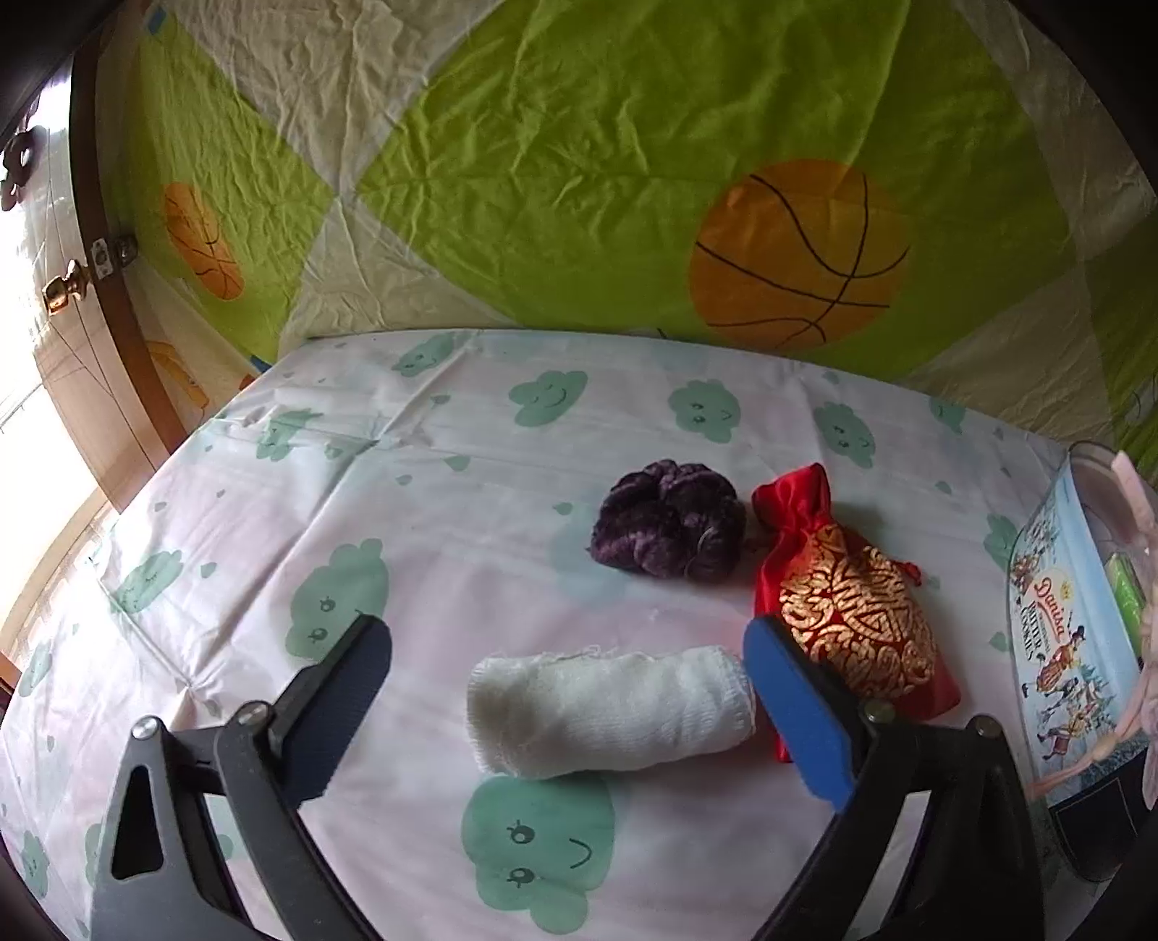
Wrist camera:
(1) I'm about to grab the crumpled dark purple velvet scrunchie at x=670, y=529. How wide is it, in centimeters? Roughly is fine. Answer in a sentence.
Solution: To fit around the crumpled dark purple velvet scrunchie at x=670, y=529, the fingers should spread 6 centimeters.
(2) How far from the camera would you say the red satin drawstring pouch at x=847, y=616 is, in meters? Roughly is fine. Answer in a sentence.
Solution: The range from the camera to the red satin drawstring pouch at x=847, y=616 is 0.12 meters.
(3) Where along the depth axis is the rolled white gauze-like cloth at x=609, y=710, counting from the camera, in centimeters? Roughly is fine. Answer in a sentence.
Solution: The z-distance from the camera to the rolled white gauze-like cloth at x=609, y=710 is 10 centimeters.
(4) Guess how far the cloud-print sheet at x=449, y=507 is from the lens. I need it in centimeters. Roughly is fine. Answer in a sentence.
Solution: The distance from the camera to the cloud-print sheet at x=449, y=507 is 20 centimeters.
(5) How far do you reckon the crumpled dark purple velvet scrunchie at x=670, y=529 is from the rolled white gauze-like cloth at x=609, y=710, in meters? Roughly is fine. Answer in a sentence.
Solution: The vector from the crumpled dark purple velvet scrunchie at x=670, y=529 to the rolled white gauze-like cloth at x=609, y=710 has a length of 0.07 meters.
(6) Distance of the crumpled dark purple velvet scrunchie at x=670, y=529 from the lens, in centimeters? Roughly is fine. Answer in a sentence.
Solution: From the lens, the crumpled dark purple velvet scrunchie at x=670, y=529 is about 15 centimeters away.
